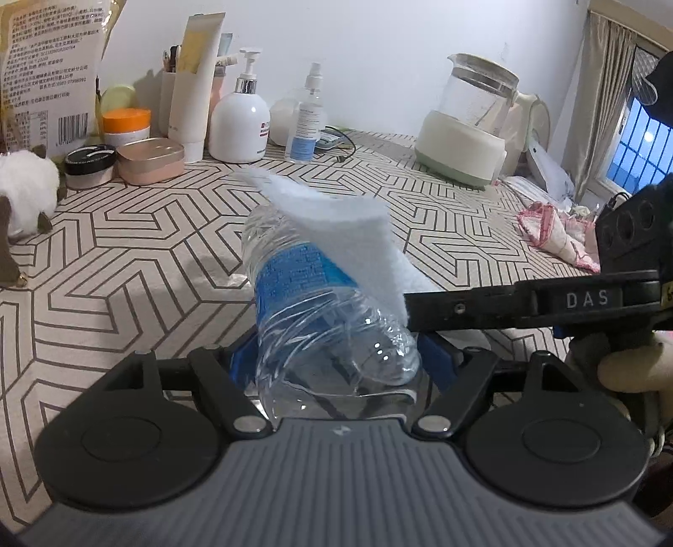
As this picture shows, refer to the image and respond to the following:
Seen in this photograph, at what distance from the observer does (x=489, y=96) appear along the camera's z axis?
1.449 ft

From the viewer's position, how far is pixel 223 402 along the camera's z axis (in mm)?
67

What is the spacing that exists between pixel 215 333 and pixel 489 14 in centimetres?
123.0

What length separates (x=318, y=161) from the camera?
0.419 meters

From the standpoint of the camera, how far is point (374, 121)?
0.696 meters

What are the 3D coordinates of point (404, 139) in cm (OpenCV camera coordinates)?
(16.2, -30.8, 72.6)

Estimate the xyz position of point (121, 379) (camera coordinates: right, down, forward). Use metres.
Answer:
(-0.064, 0.034, 0.072)

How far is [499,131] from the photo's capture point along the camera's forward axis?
0.476m

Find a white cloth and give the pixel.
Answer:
[349, 240]

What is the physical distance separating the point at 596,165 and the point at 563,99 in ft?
2.177

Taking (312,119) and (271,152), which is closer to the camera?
(312,119)

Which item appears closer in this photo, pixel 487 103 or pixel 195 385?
pixel 195 385

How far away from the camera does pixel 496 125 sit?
46.8 centimetres

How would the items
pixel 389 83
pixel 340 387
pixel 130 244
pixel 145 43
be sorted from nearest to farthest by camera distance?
1. pixel 340 387
2. pixel 130 244
3. pixel 145 43
4. pixel 389 83

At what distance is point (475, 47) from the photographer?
0.787 m

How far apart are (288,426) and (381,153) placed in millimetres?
546

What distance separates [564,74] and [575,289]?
9.604ft

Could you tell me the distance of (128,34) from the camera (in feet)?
0.893

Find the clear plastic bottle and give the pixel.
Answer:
(319, 303)
